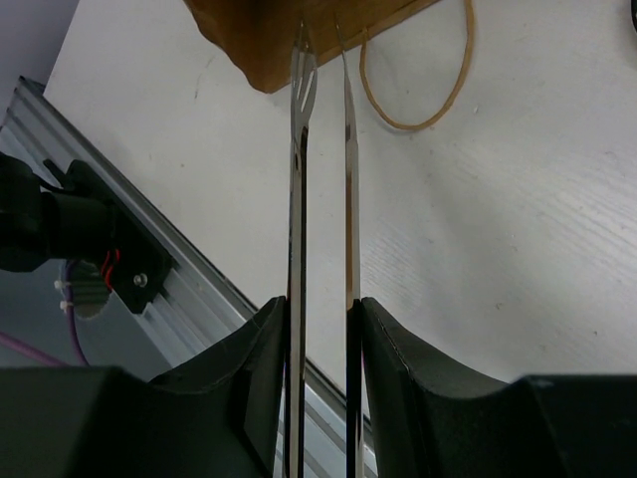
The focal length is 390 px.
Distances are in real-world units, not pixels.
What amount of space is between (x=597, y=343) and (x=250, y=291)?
24.1 cm

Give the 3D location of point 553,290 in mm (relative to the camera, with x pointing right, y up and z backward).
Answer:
(130, -26, -222)

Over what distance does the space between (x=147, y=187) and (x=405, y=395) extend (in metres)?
0.387

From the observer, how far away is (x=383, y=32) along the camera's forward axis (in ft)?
0.927

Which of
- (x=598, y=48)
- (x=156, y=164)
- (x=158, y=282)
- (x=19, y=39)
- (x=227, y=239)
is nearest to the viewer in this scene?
(x=598, y=48)

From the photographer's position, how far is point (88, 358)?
1.388 ft

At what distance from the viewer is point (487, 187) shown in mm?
243

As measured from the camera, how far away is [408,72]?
272 mm

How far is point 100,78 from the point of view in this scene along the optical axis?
453 mm

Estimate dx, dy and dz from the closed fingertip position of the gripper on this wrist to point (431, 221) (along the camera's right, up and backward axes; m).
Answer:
(0.071, 0.034, -0.109)

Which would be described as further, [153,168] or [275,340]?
[153,168]

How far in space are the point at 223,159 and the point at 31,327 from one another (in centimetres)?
35.6

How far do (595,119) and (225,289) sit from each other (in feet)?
0.948

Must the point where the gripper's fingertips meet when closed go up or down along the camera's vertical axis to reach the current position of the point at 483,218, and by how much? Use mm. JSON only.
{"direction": "up", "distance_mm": 34}

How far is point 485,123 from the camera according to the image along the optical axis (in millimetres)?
246

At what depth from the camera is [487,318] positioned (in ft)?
0.782

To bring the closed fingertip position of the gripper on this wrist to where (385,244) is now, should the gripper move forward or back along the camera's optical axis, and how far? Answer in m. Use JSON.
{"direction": "forward", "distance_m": 0.123}

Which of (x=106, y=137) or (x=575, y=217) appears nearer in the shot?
(x=575, y=217)

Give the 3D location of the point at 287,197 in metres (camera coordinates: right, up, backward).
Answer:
(-0.032, 0.038, -0.314)

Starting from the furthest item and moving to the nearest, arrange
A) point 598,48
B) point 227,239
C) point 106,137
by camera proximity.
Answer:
point 106,137, point 227,239, point 598,48

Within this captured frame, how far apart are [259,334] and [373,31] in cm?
26.1

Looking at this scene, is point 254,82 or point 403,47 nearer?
point 403,47

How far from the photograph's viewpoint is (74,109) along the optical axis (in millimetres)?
476

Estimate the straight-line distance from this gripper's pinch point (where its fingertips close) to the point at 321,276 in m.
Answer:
0.146

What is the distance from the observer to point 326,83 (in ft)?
0.992

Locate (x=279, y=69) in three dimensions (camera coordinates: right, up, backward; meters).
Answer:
(-0.039, 0.145, -0.322)

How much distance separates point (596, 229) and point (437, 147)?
10.4 centimetres
